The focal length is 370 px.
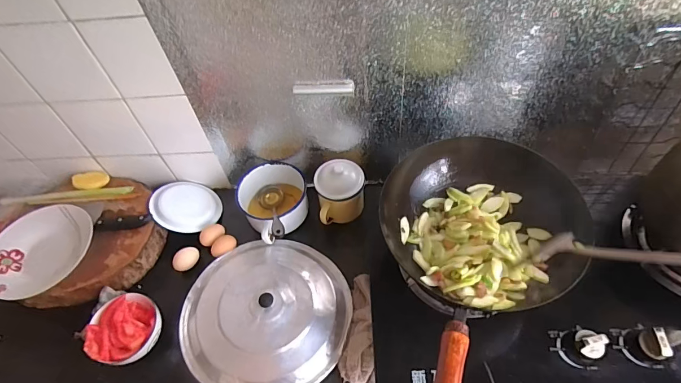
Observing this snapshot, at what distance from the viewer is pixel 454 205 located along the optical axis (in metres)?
0.632

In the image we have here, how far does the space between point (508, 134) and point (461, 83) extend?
17.3 cm

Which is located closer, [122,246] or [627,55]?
[627,55]

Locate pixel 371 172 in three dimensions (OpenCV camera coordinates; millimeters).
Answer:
(71, -45, 850)

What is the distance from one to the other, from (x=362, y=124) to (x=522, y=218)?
33.7cm

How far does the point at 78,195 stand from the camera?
32.20 inches

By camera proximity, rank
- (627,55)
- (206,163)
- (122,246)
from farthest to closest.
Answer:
(206,163), (122,246), (627,55)

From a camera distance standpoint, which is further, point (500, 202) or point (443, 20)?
point (500, 202)

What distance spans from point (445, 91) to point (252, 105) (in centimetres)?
36.0

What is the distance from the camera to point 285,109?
0.712m

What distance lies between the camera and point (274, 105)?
0.704m

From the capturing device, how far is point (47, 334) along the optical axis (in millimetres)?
771

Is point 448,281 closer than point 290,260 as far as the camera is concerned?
Yes

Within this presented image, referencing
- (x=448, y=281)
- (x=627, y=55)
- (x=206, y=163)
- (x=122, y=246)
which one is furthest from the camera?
(x=206, y=163)

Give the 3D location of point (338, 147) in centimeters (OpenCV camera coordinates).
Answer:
(-0.4, -9.4, 78.6)

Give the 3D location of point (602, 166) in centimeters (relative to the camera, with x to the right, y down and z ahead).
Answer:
(56.3, -5.3, 79.7)

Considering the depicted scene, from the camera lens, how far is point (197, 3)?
21.23 inches

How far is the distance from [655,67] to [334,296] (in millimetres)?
680

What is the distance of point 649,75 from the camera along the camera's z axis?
634 millimetres

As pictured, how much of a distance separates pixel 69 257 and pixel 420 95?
2.462 ft

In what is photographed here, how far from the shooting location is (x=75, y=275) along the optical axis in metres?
0.701

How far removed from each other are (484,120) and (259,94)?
0.432m

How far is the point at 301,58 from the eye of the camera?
24.27 inches
